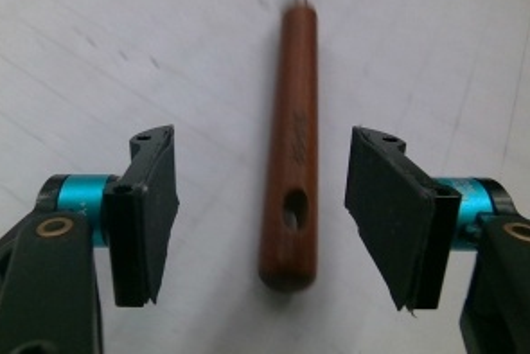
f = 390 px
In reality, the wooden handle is 1.7 cm wide.
